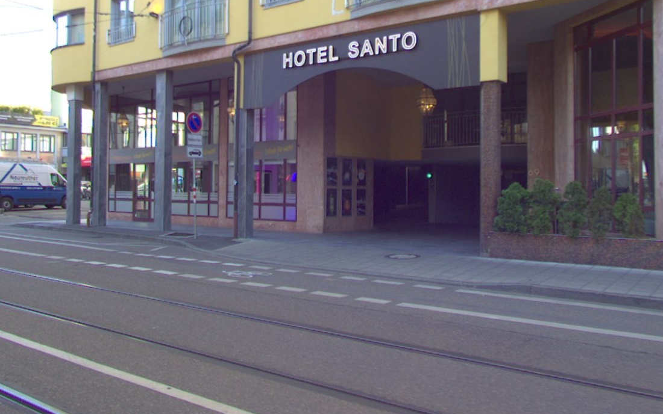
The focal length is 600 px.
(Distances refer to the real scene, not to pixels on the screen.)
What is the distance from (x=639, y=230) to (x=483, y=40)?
4546 mm

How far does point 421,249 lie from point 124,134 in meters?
13.0

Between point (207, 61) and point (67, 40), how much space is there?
749 centimetres

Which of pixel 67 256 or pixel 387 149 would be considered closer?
pixel 67 256

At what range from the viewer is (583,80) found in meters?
13.4

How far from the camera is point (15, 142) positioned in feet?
172

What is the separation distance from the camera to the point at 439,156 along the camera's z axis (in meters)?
20.1

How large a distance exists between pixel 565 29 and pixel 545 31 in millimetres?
766

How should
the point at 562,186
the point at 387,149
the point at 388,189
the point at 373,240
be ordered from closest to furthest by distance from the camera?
the point at 562,186, the point at 373,240, the point at 387,149, the point at 388,189

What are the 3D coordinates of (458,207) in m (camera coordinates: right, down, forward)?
(5.40, 0.03, 26.21)

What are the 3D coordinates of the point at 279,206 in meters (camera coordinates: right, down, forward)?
(-1.68, -0.02, 19.23)

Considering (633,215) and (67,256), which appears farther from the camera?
(67,256)

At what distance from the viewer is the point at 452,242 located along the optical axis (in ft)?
54.9

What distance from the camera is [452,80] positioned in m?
12.7

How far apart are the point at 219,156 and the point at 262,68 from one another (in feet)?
18.5

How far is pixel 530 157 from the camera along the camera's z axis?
18.4 meters

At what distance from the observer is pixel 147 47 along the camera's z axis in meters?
18.4

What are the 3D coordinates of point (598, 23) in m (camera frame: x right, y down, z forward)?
(5.51, -3.71, 12.54)

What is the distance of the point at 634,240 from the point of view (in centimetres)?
1097

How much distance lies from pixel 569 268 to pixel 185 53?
11.7 m

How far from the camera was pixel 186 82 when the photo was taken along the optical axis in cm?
2034

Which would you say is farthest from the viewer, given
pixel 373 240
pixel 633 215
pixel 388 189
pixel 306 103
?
pixel 388 189
